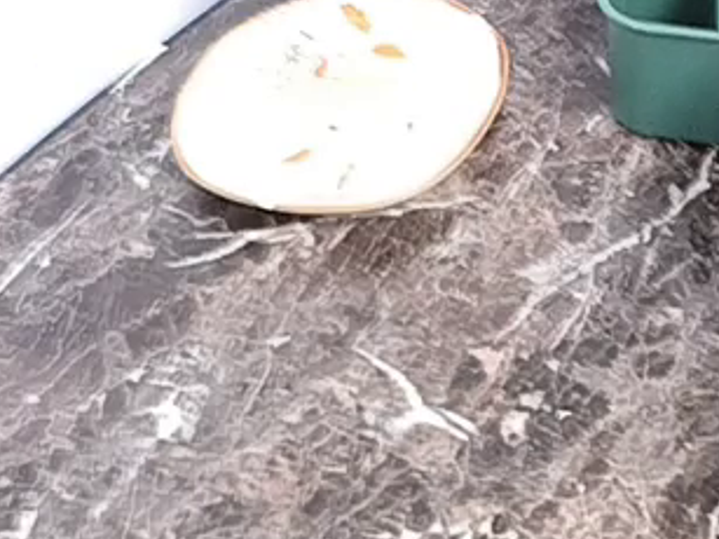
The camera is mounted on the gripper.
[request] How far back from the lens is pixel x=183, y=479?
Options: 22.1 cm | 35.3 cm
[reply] 35.3 cm
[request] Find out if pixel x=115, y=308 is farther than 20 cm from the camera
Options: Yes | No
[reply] Yes
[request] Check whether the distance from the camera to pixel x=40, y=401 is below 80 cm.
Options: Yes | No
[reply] Yes
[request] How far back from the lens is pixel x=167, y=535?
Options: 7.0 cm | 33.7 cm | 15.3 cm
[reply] 33.7 cm
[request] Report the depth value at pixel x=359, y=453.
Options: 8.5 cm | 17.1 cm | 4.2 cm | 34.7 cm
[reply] 34.7 cm
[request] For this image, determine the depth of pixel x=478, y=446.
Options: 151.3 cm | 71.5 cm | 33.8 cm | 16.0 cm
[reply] 33.8 cm
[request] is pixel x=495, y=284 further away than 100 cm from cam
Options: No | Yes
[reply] No
